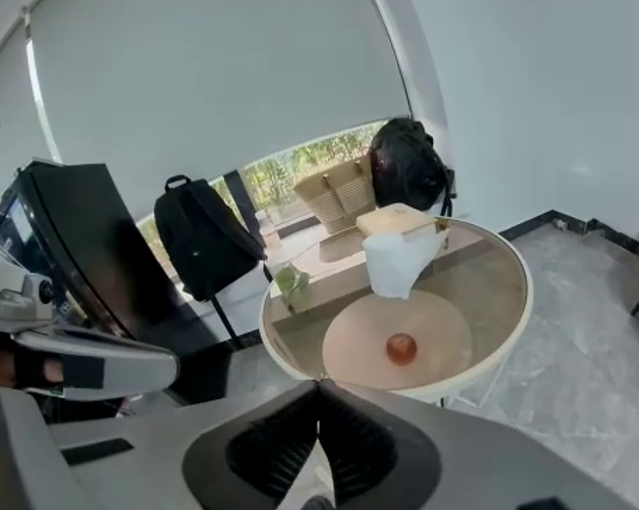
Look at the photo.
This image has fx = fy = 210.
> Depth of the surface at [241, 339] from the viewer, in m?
1.017 meters or so.
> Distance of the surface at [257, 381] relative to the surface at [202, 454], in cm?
My estimate is 98.8 centimeters.
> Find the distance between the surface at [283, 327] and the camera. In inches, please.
19.2 inches, roughly.
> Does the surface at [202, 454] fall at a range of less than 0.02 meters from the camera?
no
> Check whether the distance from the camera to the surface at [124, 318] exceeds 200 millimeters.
yes
